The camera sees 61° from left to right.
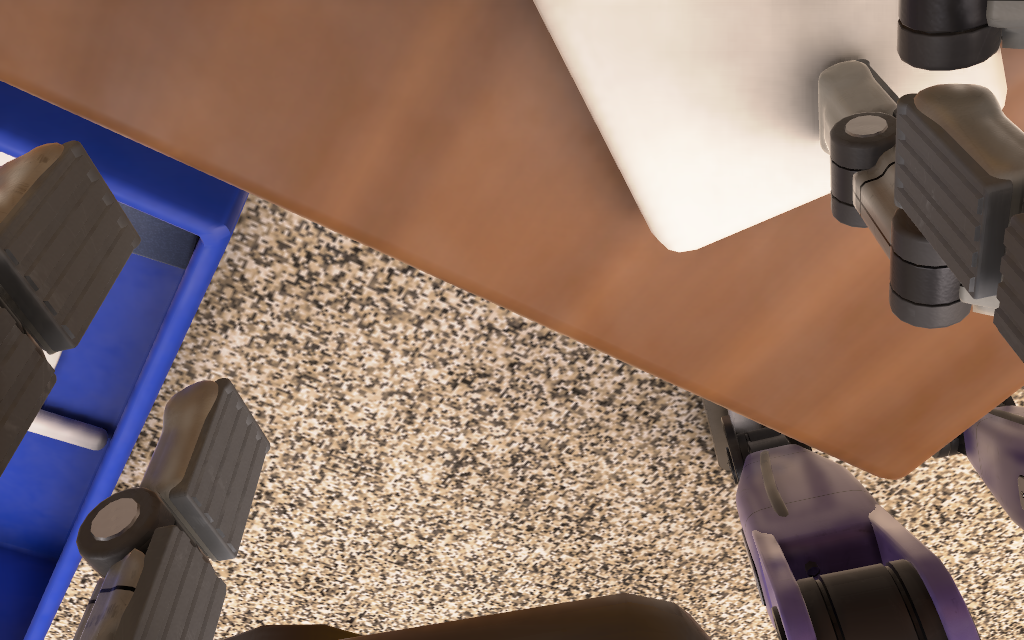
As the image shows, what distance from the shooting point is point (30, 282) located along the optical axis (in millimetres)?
121

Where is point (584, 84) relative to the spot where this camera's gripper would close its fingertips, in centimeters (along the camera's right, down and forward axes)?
(1.7, -4.4, 6.5)

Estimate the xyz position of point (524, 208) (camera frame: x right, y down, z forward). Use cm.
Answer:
(0.4, -3.5, 27.0)

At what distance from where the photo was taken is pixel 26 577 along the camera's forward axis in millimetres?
1002

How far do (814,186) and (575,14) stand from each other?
83 millimetres

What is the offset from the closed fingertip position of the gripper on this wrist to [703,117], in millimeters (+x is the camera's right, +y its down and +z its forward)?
(47, -37, 68)

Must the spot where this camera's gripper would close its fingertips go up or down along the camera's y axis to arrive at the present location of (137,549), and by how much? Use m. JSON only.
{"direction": "down", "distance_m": 0.053}

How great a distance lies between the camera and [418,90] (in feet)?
0.80

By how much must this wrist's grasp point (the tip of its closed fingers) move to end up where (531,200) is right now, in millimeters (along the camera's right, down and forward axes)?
(4, -22, 115)

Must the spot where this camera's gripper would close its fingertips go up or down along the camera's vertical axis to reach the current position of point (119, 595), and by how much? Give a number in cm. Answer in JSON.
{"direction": "down", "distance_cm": 5.8}

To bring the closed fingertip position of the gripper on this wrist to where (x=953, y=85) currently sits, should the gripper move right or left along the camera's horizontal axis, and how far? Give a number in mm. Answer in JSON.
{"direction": "right", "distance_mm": 68}

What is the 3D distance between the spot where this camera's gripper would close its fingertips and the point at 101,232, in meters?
0.07

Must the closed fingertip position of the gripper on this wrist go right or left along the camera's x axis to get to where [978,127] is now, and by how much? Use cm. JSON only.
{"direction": "right", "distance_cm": 6.6}

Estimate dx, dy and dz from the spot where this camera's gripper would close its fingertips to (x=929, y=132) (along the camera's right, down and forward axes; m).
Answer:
(0.061, -0.013, -0.024)

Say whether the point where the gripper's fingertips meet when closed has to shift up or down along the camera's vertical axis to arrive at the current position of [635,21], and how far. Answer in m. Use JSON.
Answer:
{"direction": "up", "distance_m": 0.056}

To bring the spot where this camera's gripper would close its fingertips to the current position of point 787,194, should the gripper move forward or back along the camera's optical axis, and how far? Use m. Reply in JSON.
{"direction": "forward", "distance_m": 0.083}

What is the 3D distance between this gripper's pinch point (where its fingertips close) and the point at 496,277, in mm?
133

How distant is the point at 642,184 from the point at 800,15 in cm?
5.7

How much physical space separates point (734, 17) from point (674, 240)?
0.212 ft

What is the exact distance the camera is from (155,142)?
0.25 meters
